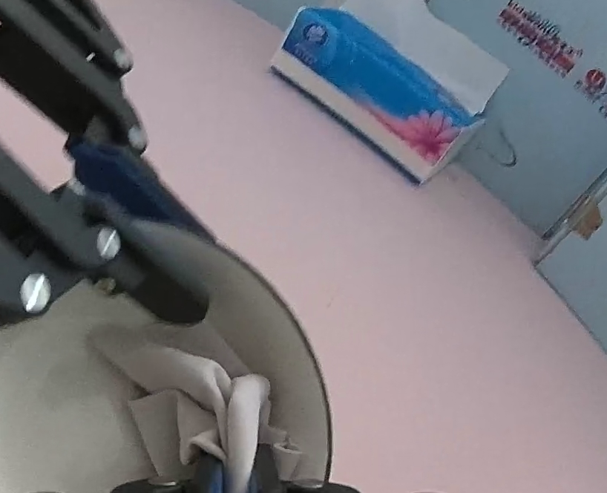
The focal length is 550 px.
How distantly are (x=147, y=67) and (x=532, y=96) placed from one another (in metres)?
0.315

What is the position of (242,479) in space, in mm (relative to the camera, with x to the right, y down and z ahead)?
(-13, 51, 112)

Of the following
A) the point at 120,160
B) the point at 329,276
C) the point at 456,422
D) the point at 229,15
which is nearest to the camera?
the point at 120,160

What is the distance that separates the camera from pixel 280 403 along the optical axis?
5.79 inches

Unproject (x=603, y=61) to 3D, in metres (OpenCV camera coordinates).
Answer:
(0.253, -0.161, 0.396)

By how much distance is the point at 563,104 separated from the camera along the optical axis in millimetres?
428

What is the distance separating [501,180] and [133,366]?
41.9 cm

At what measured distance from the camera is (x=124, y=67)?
0.512ft

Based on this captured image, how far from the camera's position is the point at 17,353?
12.9cm

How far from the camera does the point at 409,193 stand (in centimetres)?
40.4

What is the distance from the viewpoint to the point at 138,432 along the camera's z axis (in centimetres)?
14.4

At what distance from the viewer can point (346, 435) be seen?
0.224 metres

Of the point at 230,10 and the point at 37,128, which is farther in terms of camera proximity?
the point at 230,10

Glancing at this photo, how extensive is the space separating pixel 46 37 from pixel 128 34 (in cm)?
28.9

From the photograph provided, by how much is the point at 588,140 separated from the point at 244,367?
0.404 meters

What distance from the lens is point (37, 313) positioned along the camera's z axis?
100 millimetres

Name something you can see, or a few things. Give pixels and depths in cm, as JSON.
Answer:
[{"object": "bowl", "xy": [27, 418], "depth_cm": 13.0}]

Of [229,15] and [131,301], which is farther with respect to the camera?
[229,15]
